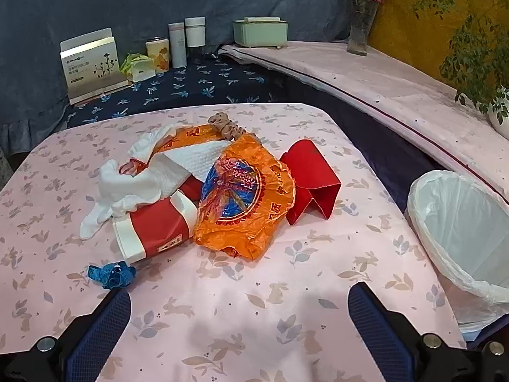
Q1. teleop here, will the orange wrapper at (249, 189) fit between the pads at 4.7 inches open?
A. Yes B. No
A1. A.

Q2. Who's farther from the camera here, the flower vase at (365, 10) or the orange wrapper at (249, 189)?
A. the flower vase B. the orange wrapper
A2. A.

